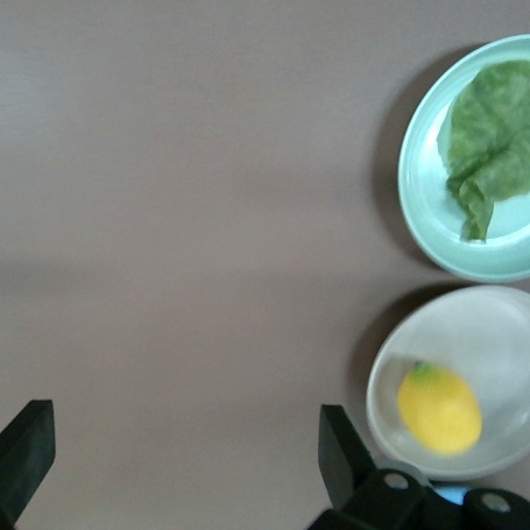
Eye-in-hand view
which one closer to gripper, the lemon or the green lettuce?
lemon
